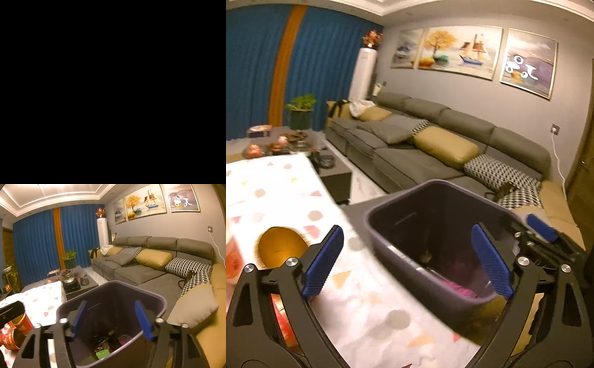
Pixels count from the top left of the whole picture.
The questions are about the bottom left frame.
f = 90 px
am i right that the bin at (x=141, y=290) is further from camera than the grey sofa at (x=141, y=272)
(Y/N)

N

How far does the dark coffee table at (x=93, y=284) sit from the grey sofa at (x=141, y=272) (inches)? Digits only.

27

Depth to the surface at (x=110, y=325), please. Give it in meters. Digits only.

0.35

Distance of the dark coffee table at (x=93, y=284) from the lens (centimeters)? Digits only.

106

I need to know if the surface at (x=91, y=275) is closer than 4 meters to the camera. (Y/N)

Y

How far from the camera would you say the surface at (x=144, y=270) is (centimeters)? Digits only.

136

